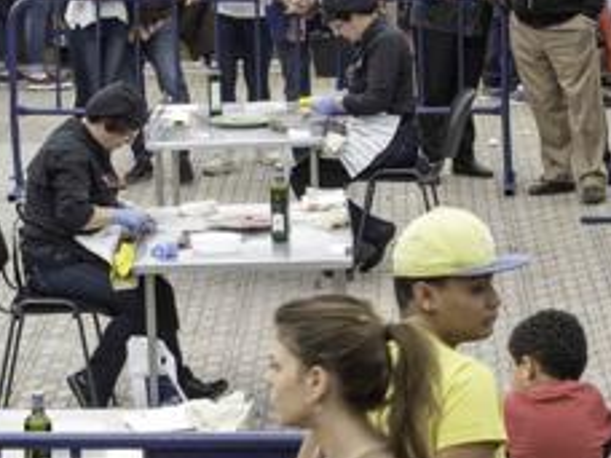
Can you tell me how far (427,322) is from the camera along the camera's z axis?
6613mm

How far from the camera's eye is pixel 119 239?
11.6 meters

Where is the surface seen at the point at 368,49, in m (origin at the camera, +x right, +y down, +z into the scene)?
(0.31, -0.89, 13.92)

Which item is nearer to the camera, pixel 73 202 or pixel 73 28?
pixel 73 202

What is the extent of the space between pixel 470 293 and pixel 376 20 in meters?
7.57

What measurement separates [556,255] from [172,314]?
3.44m

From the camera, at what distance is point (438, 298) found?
6.61 meters

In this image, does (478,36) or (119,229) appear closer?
(119,229)

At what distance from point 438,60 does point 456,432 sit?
34.2 feet

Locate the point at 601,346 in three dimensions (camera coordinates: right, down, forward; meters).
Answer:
(1.35, 0.54, 12.91)

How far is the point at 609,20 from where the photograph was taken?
60.2 ft

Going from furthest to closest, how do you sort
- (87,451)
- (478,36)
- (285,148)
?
1. (478,36)
2. (285,148)
3. (87,451)

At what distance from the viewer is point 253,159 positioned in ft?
56.2

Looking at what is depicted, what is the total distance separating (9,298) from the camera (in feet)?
45.4

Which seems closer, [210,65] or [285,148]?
[285,148]

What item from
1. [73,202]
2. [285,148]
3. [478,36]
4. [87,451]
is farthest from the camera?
[478,36]

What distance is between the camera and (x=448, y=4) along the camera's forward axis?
16169 millimetres

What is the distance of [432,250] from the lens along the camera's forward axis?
21.6ft

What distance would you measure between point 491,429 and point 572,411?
4.61 feet

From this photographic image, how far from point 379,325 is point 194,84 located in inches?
546

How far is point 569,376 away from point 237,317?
6.18 m

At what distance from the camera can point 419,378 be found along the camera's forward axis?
5655 millimetres

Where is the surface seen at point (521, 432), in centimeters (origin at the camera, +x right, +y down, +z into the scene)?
(57, 54, 750)
